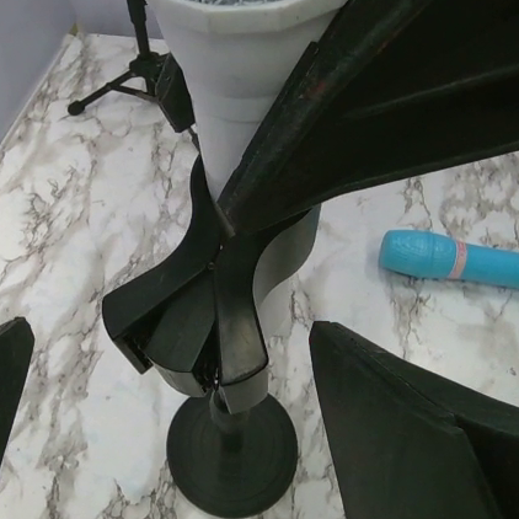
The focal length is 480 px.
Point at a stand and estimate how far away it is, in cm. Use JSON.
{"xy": [230, 460], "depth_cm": 39.1}
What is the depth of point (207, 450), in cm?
39.5
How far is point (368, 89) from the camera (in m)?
0.100
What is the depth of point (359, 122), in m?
0.107
